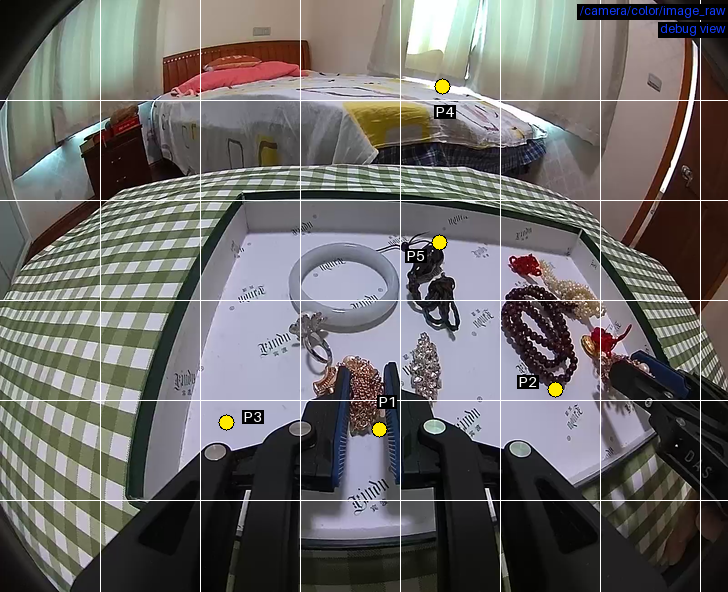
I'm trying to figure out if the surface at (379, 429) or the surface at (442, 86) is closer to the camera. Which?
surface at (379, 429)
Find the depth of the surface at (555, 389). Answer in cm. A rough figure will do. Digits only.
14
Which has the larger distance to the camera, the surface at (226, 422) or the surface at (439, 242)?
surface at (439, 242)
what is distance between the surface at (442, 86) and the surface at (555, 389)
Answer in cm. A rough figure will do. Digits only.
184
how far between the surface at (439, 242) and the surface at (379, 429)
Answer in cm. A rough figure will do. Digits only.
16
